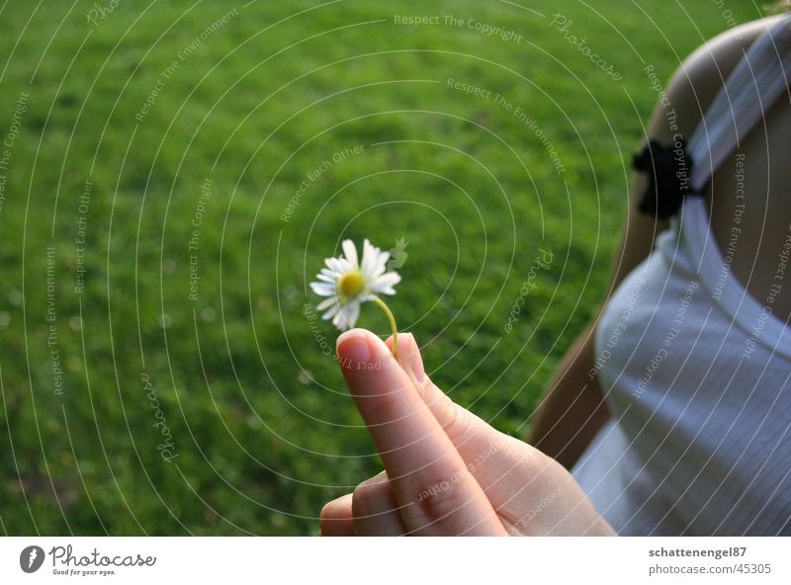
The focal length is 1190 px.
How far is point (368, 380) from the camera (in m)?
0.282
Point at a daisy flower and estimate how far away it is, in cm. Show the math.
Pixel: (355, 285)
Edges: (324, 318), (384, 252)
Span in pixels = √((384 − 324)² + (318 − 252)²) = 89 px
Actual span ≈ 2.3 cm
Depth = focal length × actual span ÷ span in pixels = 1190 × 2.3 ÷ 89 = 30.8 cm
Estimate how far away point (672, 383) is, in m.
0.370
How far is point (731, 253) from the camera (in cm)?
37.3
